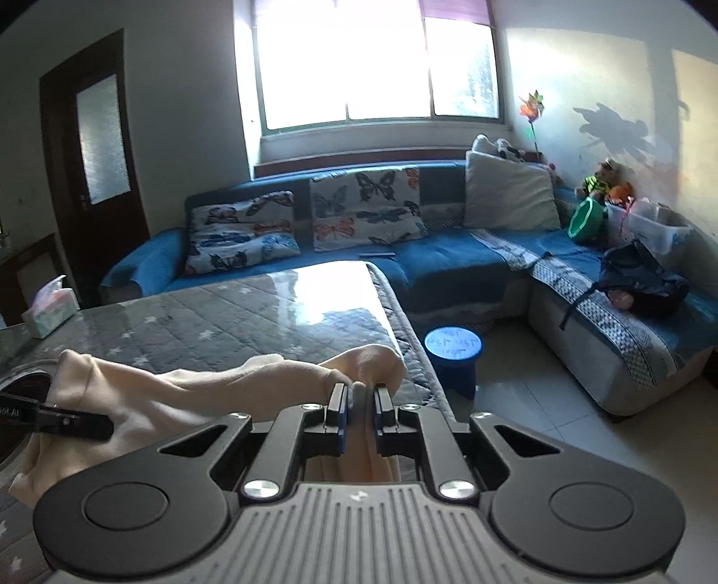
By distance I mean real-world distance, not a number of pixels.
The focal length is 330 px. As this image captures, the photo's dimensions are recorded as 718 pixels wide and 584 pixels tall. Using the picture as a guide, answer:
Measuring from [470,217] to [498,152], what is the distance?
1.707ft

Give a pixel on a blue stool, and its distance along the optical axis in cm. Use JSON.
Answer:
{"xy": [453, 346], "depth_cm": 114.6}

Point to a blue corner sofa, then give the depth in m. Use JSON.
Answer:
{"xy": [449, 265], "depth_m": 1.379}

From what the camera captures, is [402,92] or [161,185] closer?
[161,185]

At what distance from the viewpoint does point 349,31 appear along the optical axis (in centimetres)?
200.8

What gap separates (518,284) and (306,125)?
6.621ft

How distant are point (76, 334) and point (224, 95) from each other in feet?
5.863

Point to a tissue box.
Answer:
(47, 310)

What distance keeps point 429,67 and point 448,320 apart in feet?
7.364

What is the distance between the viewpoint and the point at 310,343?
37.2 cm

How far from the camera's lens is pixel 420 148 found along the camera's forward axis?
2.256 meters

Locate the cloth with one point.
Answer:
(180, 391)

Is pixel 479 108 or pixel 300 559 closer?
pixel 300 559

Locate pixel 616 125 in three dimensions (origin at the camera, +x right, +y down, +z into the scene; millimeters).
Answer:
(1465, -1058, 1241)

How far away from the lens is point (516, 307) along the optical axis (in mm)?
1450

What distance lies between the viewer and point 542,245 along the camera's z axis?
4.805 ft

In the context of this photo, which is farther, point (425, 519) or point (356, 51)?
point (356, 51)

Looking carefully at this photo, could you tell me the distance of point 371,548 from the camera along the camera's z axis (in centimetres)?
3.9

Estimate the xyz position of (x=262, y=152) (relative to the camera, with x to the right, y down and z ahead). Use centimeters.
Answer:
(-73.9, -121.9, 228.0)

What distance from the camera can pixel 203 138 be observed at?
1683 millimetres

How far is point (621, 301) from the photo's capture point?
0.889 metres
